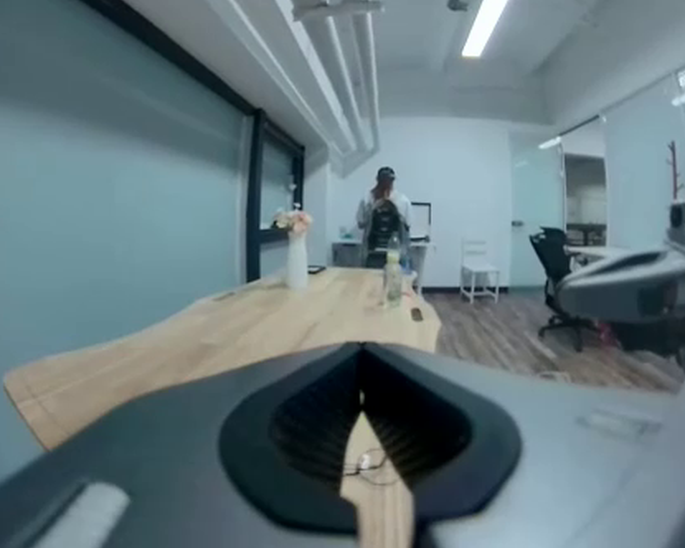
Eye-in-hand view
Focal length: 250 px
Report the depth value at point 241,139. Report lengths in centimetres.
150.1
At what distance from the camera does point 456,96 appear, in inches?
116.9
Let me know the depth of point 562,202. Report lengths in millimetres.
2962
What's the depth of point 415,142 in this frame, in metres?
3.223
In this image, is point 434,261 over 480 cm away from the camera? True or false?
false
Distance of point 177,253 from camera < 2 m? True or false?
true
